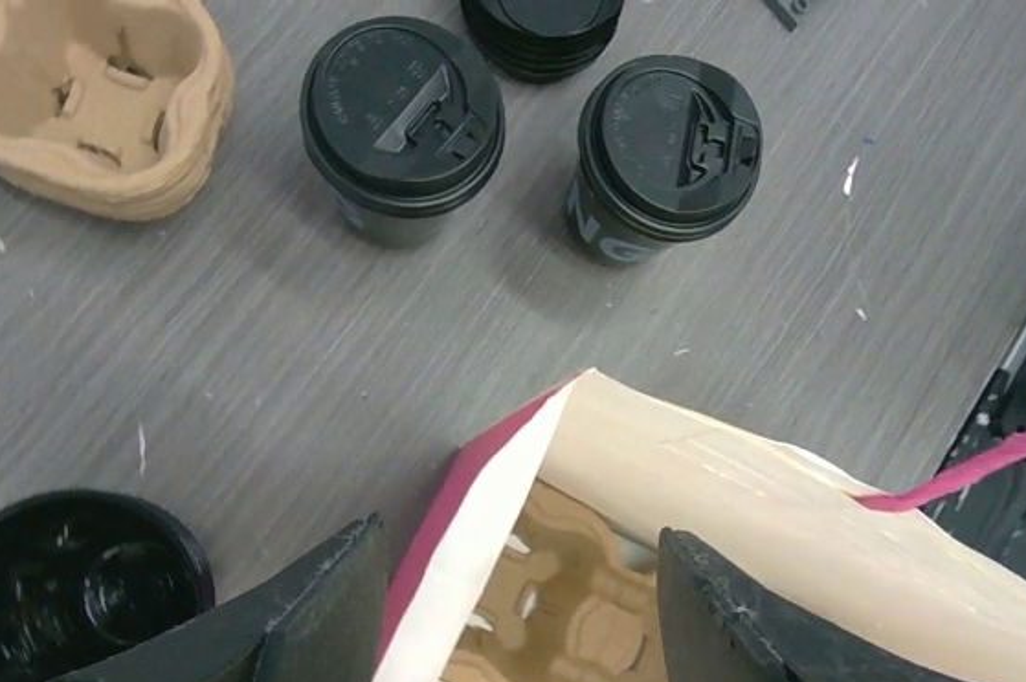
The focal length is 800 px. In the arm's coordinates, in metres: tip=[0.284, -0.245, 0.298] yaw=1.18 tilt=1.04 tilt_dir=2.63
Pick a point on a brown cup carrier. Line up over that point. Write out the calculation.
Brown cup carrier: pixel (76, 87)
Where the gripper would land: (421, 558)
Gap right in the picture ≈ -0.172 m
Gap up in the picture ≈ 0.221 m
Picture right, in the arm's axes = (cos(yaw), sin(yaw)) = (cos(1.18), sin(1.18)) = (0.381, 0.925)
Picture up, in the arm's axes = (-sin(yaw), cos(yaw)) = (-0.925, 0.381)
Move = gap right × picture right + gap up × picture up = -0.172 × (0.381, 0.925) + 0.221 × (-0.925, 0.381) = (-0.270, -0.075) m
New position = tip + move = (0.284, -0.245) + (-0.270, -0.075) = (0.014, -0.320) m
Distance to move = √((-0.270)² + (-0.075)²) = 0.280 m
Lined up before moving (within 0.02 m)? 0.280 ≥ 0.02, so no
